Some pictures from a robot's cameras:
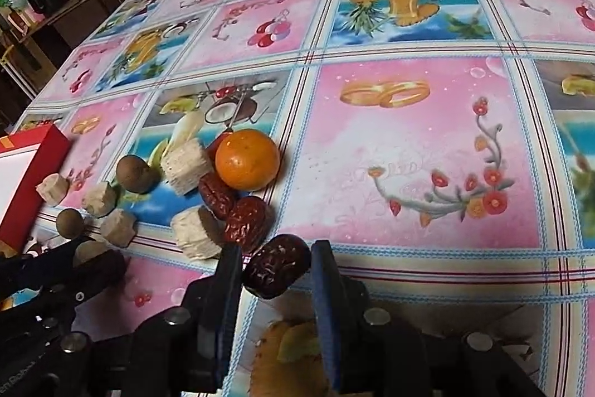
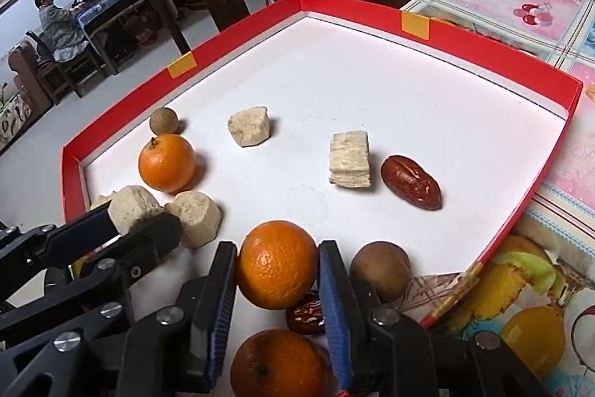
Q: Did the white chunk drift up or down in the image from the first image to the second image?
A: Up
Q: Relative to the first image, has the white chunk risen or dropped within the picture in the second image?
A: Risen
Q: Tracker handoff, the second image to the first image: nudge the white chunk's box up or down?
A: Down
